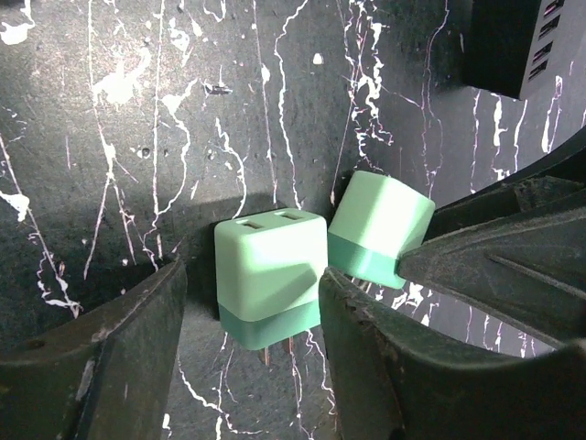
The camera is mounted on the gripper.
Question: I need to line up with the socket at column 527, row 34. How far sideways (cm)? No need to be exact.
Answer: Right by 13 centimeters.

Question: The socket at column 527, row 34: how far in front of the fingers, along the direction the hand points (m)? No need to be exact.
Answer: 0.10 meters.

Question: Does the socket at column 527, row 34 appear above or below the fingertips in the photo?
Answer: Above.

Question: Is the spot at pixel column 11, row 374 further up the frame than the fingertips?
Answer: No.

